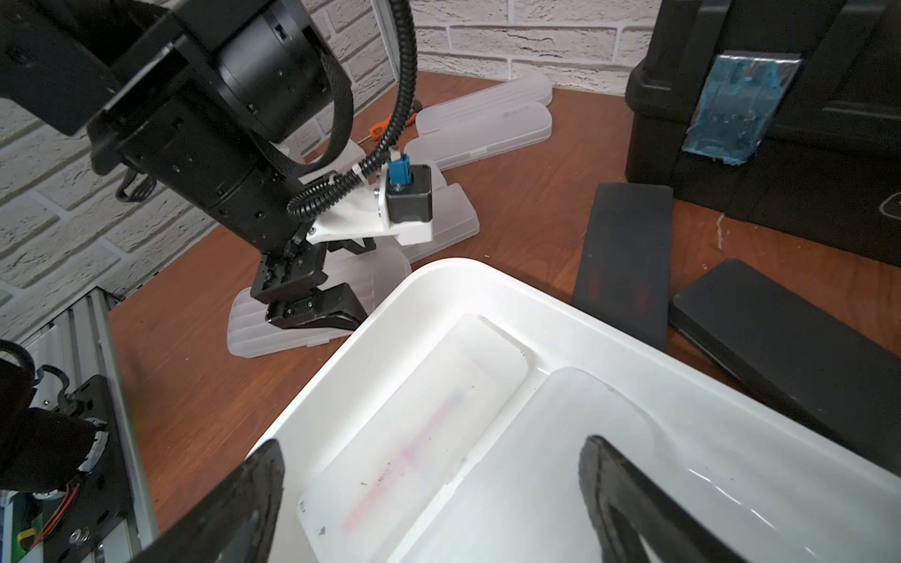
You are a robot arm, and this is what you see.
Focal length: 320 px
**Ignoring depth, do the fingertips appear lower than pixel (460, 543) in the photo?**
no

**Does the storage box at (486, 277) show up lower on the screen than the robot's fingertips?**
no

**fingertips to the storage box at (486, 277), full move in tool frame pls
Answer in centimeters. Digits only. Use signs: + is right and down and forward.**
(3.9, 2.5, 16.3)

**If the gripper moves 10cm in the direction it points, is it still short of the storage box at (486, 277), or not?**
yes

